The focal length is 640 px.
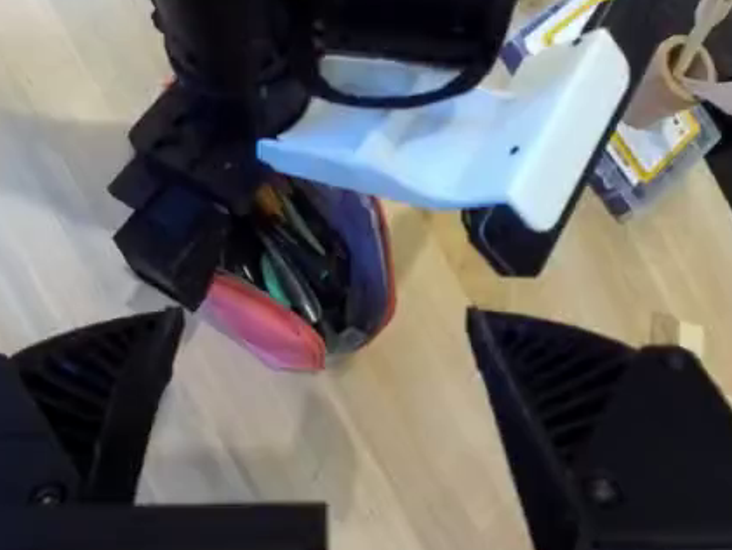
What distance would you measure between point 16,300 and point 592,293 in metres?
0.463

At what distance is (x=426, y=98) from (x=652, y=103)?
1.335 feet

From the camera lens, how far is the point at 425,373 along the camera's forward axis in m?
0.505

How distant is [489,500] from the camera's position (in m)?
0.511

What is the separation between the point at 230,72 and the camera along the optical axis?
221 millimetres

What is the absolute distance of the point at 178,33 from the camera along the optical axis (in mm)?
209

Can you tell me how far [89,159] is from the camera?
43.2cm

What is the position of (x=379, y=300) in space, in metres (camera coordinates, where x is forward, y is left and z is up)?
(0.412, -0.008, -0.016)

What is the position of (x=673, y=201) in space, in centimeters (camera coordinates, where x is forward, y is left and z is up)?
(63.3, -29.4, 7.1)

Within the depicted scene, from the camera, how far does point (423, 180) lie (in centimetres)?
21.6

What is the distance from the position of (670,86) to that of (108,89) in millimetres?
434

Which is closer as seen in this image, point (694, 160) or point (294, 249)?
point (294, 249)

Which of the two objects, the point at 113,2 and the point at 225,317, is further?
the point at 113,2

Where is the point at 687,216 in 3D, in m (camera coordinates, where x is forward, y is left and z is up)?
(0.637, -0.308, 0.057)

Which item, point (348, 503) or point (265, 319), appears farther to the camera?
point (348, 503)

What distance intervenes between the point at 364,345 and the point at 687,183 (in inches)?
15.59

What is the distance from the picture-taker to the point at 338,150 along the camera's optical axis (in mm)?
228

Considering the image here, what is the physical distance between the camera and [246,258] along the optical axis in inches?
17.14

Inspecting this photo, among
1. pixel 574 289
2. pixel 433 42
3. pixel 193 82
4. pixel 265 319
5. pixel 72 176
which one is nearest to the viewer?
pixel 433 42

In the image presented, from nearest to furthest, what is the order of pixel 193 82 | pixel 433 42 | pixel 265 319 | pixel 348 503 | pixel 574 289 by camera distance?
1. pixel 433 42
2. pixel 193 82
3. pixel 265 319
4. pixel 348 503
5. pixel 574 289

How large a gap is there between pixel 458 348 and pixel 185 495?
0.235 meters

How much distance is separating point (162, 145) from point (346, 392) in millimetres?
266

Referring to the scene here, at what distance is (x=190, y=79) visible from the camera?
0.761ft
